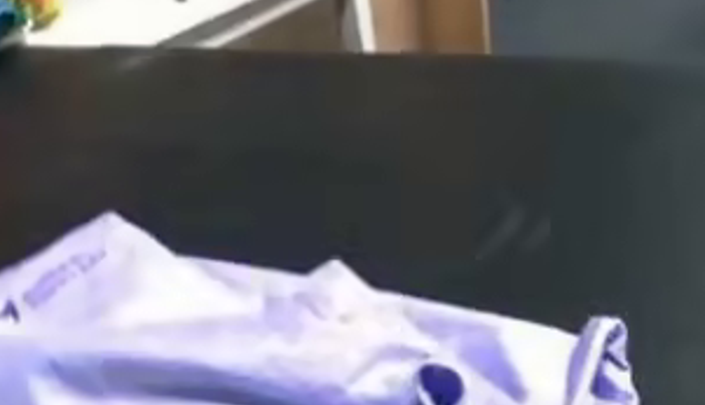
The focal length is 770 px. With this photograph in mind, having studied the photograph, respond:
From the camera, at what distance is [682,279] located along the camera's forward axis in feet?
1.044

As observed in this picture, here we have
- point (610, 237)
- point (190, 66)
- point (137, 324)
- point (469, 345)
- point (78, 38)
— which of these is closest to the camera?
point (469, 345)

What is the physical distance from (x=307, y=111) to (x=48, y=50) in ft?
1.417

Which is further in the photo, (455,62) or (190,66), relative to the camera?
(190,66)

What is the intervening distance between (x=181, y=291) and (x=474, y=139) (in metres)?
0.234

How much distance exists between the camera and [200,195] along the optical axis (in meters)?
0.476

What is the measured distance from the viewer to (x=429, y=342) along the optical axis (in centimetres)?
24.4

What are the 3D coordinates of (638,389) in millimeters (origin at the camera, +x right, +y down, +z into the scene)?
(103, 67, 267)

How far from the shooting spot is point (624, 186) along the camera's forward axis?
1.305ft

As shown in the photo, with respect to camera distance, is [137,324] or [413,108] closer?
[137,324]

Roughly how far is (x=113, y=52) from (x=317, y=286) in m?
0.590

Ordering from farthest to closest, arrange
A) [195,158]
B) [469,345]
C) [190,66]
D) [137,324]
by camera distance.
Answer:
[190,66], [195,158], [137,324], [469,345]

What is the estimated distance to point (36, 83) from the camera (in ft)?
2.498

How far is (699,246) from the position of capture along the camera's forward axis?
0.337 meters

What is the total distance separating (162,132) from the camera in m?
0.586

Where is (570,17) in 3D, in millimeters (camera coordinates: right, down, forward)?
(989, -833, 3484)

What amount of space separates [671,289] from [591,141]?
152mm

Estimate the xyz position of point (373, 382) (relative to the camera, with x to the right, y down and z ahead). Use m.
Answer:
(0.007, 0.059, 0.248)

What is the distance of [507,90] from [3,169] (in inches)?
14.35

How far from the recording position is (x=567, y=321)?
0.308 metres

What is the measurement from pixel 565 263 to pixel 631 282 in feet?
0.105

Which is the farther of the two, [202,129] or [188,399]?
[202,129]

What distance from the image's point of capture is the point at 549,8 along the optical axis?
3639 mm
